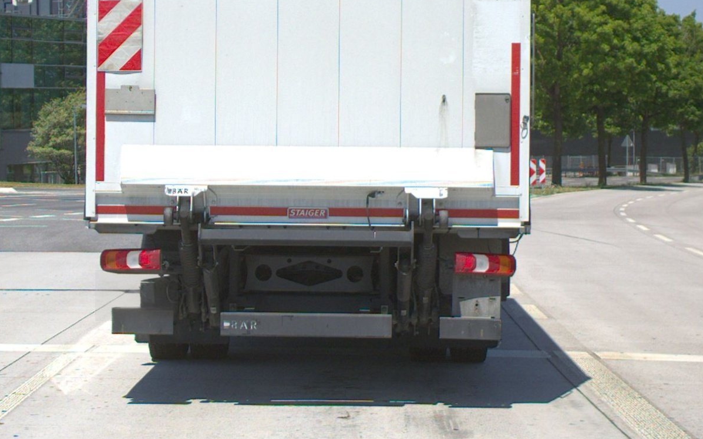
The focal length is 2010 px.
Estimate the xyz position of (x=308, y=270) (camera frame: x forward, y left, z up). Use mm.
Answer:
(11655, 253, -294)

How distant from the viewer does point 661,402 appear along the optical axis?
1243 centimetres

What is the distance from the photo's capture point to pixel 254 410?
1173 centimetres

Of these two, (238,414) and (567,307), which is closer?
(238,414)

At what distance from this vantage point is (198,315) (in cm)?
1165

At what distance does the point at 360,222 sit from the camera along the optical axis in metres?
11.2

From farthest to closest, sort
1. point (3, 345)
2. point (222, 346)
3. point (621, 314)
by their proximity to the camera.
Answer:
point (621, 314)
point (3, 345)
point (222, 346)

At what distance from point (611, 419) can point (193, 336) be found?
3240 millimetres

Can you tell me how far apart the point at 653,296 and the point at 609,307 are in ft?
6.84

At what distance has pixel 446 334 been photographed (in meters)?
11.7

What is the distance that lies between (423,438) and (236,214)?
1.65 m

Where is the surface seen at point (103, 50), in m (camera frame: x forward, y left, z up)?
(10.88, 1.35, 0.91)

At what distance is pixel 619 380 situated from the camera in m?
13.6

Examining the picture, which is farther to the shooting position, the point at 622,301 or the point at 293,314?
the point at 622,301

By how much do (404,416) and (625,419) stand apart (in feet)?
4.15

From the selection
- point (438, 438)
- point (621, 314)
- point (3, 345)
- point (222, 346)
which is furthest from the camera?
point (621, 314)

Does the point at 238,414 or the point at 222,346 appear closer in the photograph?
the point at 238,414

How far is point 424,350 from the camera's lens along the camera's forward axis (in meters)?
13.5

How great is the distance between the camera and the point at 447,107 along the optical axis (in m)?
11.2

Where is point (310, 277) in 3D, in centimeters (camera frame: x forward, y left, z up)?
(1201, 24, -35)

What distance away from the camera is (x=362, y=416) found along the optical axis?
38.1 ft

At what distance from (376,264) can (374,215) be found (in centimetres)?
50

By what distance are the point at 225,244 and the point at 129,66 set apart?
2766 millimetres
